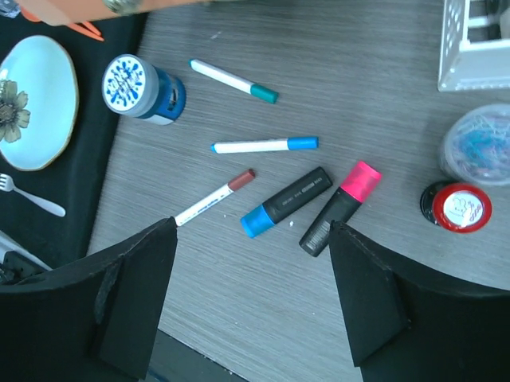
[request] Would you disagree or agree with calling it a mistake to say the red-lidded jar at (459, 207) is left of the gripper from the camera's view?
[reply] agree
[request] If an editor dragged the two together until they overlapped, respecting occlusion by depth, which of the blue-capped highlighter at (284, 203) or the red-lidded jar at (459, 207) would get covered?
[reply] the blue-capped highlighter
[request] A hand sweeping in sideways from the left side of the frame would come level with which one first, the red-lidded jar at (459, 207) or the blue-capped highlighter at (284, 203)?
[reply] the blue-capped highlighter
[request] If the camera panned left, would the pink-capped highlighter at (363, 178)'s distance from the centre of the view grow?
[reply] yes
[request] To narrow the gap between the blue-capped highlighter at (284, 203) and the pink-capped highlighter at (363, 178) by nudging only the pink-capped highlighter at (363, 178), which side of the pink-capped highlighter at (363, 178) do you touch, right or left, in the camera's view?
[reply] right
